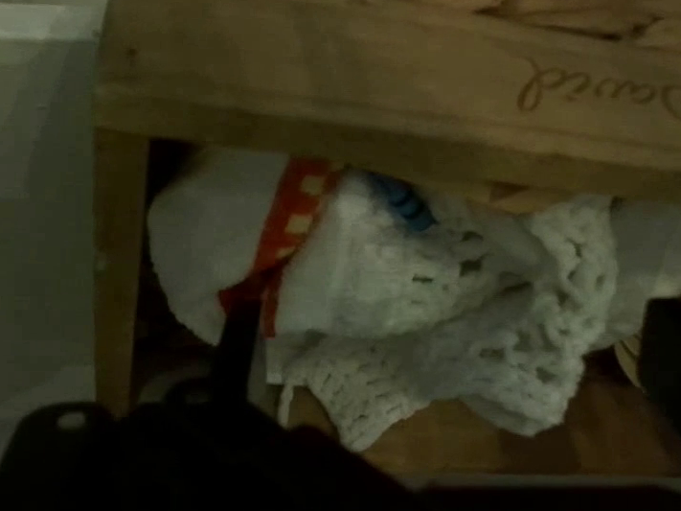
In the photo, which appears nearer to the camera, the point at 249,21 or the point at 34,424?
the point at 34,424

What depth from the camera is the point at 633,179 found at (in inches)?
6.12

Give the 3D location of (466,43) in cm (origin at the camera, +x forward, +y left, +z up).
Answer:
(16.0, -2.9, 4.9)

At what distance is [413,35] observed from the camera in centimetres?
15.6

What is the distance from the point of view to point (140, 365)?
0.283 m

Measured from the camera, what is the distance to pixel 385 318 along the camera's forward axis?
21.5 centimetres

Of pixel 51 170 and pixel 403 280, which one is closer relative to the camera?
pixel 403 280

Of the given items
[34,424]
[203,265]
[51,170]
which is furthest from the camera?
[51,170]

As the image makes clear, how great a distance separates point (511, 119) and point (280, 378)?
0.177 m

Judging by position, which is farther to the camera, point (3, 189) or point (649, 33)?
point (3, 189)

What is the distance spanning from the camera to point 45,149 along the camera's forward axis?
296mm

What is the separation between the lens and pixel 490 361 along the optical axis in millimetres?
212

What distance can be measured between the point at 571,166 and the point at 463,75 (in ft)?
0.099

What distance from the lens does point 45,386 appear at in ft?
1.543

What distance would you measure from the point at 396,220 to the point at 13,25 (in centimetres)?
16.0

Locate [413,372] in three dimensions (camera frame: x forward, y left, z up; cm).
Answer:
(24.1, -2.5, -4.0)

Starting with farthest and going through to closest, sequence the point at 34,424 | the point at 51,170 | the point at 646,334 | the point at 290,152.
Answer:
the point at 51,170, the point at 646,334, the point at 290,152, the point at 34,424

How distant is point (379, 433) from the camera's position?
286mm

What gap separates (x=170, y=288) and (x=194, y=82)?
10.6cm

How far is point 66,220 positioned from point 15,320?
4.09 inches

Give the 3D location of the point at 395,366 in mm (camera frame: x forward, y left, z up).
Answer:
(288, -22, -45)

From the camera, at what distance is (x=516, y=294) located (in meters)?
0.222

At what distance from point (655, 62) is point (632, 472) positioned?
0.715 feet
